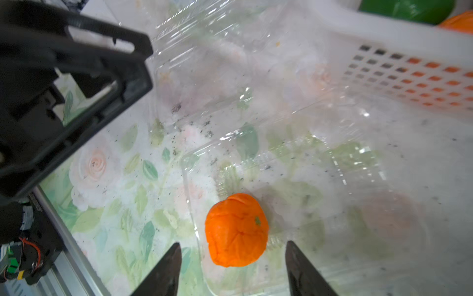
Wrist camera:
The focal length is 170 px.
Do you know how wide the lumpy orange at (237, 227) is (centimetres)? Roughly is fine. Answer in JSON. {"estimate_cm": 6}
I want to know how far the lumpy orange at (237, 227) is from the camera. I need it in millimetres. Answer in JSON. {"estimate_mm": 143}
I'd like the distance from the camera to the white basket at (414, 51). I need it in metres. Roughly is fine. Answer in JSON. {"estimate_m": 0.09}
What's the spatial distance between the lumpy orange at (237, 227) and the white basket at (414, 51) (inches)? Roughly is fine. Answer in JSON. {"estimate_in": 6}
